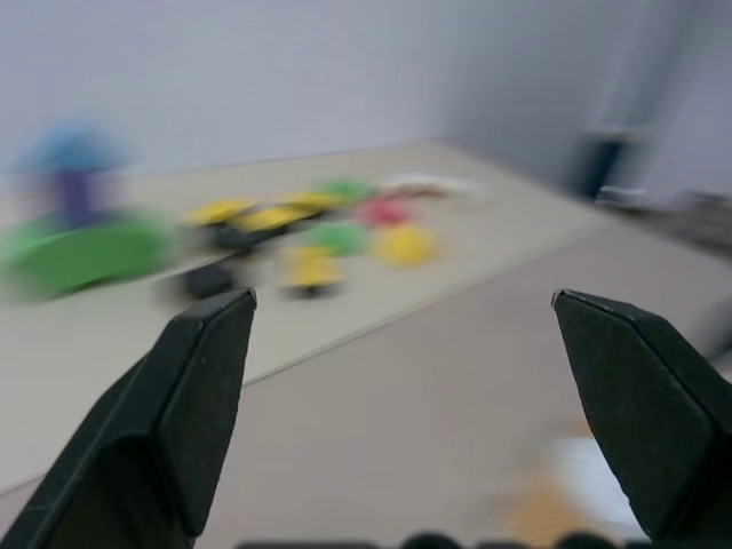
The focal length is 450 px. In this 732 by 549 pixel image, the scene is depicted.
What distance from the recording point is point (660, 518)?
6.8 centimetres

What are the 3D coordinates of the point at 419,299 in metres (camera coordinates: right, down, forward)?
(0.056, 0.023, 0.461)

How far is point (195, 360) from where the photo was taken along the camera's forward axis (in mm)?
69

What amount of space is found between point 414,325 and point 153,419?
0.37 metres

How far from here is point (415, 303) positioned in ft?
1.49

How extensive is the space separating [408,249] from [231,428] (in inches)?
17.13

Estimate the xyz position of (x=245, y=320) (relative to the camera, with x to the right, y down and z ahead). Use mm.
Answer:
(-25, 9, 96)

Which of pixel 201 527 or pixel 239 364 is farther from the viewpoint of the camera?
pixel 239 364

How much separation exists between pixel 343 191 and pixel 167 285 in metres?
0.30

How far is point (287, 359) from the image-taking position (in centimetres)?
36.2

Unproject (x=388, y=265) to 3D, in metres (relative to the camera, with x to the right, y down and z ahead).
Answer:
(0.027, -0.012, 0.508)

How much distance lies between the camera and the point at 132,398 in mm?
63

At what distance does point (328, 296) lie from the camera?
44.0cm

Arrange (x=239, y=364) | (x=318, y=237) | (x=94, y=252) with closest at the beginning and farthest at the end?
(x=239, y=364) < (x=94, y=252) < (x=318, y=237)

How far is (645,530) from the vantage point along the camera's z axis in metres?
0.07

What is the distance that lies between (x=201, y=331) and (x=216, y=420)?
1.6 cm

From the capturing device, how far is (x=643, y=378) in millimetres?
73

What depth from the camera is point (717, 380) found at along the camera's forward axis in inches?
2.56

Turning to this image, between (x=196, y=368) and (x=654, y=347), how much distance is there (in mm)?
72

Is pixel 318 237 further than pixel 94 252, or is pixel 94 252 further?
pixel 318 237

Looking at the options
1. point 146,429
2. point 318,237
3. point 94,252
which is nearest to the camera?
point 146,429

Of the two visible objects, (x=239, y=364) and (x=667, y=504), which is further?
(x=239, y=364)

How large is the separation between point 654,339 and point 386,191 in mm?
614
